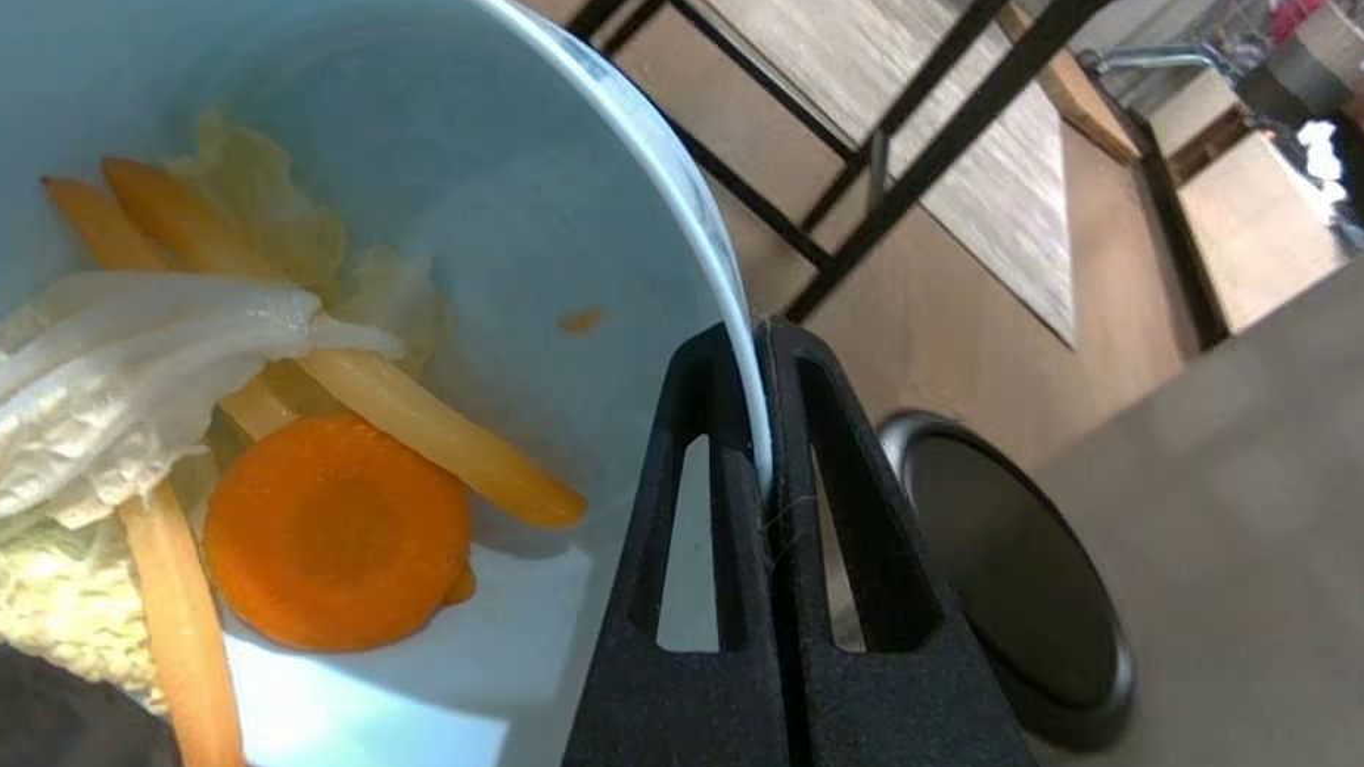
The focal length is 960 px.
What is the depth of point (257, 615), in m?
0.15
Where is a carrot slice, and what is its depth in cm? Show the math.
Location: (333, 514)
Edges: (227, 472), (439, 606)
Size in the image = sqrt((439 - 227)^2 + (606 - 472)^2) = 251 px
Physical size ≈ 4.0 cm
Distance from the camera = focal length * physical size / size in the image = 960 * 4.0 / 251 = 15.3 cm
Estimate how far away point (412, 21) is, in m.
0.13
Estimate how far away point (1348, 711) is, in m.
0.46
